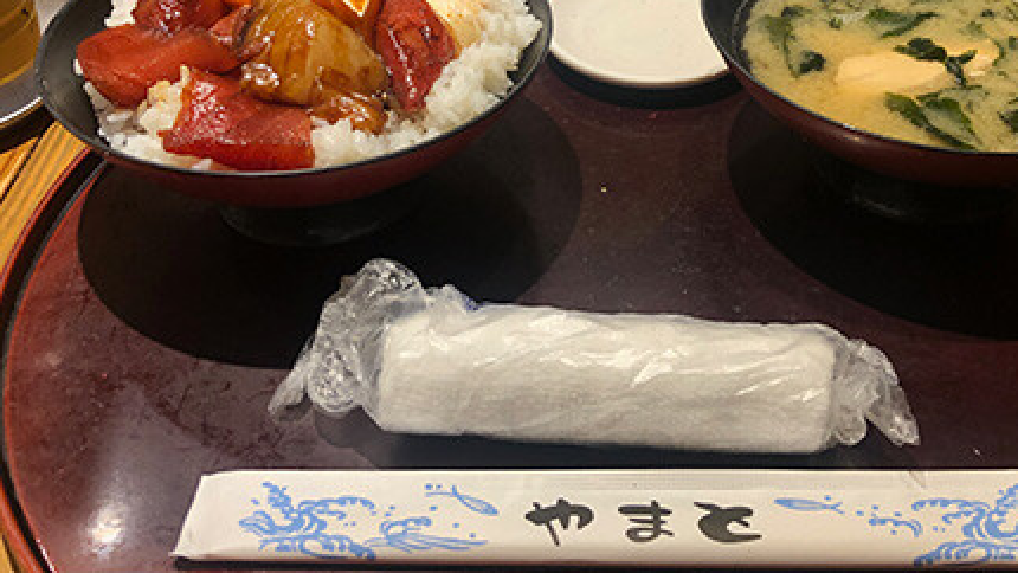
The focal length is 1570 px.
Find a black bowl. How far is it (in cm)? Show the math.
Location: (273, 181)
Edges: (41, 86), (538, 67)
Apparent size = sqrt((538 - 41)^2 + (86 - 67)^2) = 497 px
Real size: about 14.5 cm
Distance = focal length * real size / apparent size = 1570 * 14.5 / 497 = 45.8 cm
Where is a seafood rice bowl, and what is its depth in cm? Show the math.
Location: (294, 55)
Edges: (39, 74), (545, 27)
Apparent size = sqrt((545 - 39)^2 + (74 - 27)^2) = 508 px
Real size: about 15.2 cm
Distance = focal length * real size / apparent size = 1570 * 15.2 / 508 = 47.0 cm
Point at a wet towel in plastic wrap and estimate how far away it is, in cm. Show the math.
Location: (588, 375)
Edges: (304, 351), (905, 403)
Apparent size = sqrt((905 - 304)^2 + (403 - 351)^2) = 603 px
Real size: about 15.6 cm
Distance = focal length * real size / apparent size = 1570 * 15.6 / 603 = 40.6 cm
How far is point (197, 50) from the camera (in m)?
0.466
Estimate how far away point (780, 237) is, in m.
0.475
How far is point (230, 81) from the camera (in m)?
0.463
